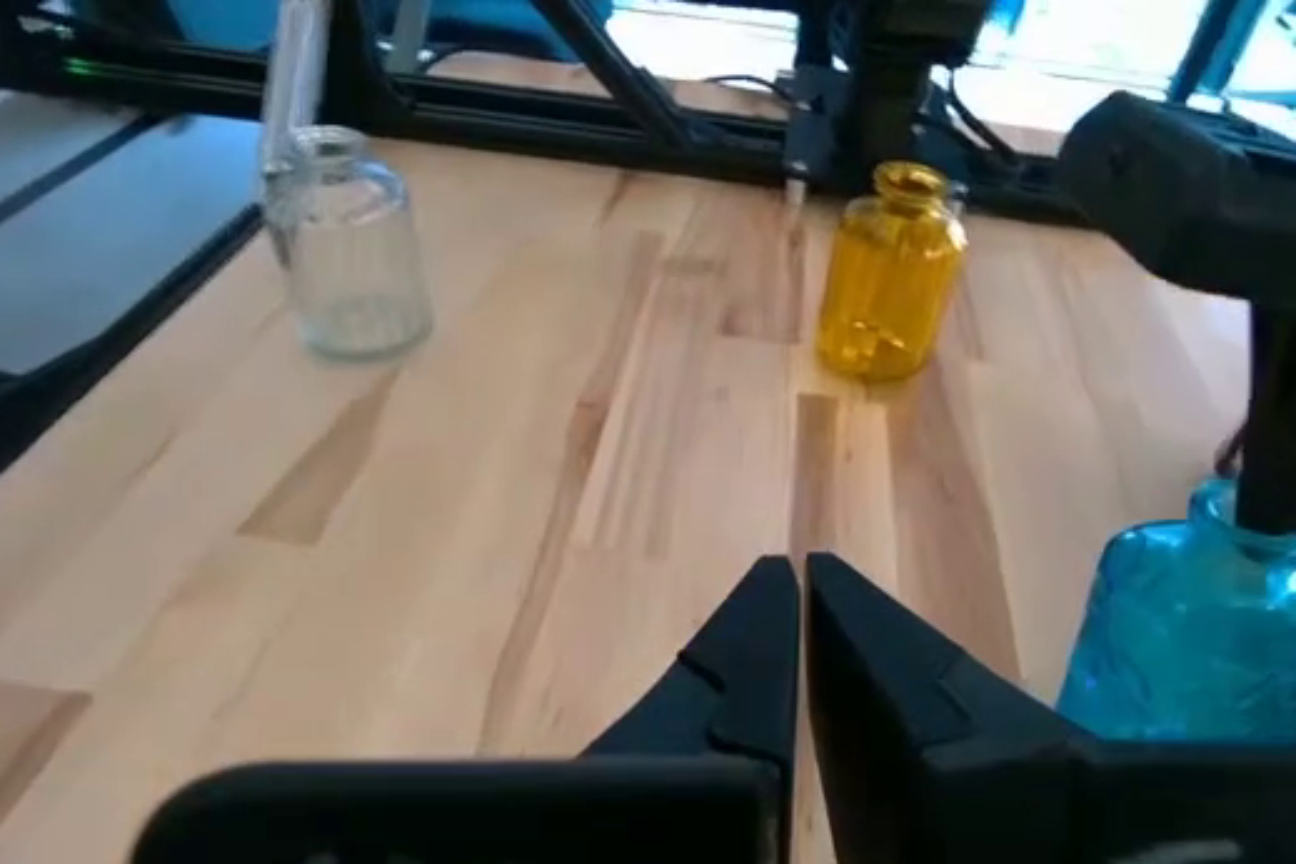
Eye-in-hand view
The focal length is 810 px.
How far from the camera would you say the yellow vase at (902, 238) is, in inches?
It's roughly 14.6 in from the lens.
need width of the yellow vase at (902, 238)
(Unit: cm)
roughly 6.0 cm
